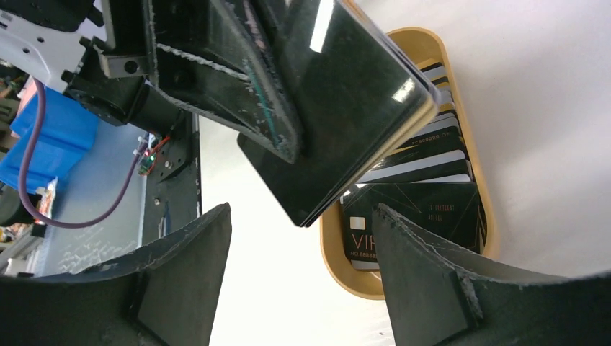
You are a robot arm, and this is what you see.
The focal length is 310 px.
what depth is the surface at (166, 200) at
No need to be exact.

0.42 meters.

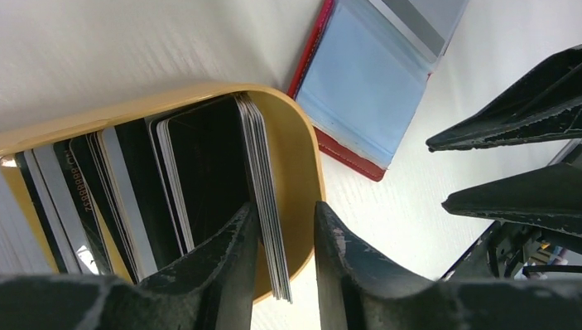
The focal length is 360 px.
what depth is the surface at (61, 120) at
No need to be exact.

0.14 meters.

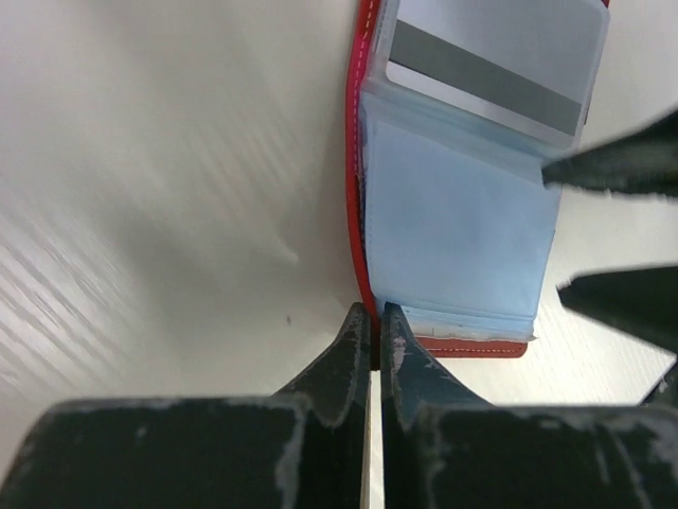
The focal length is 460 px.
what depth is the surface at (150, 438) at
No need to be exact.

0.03 meters.

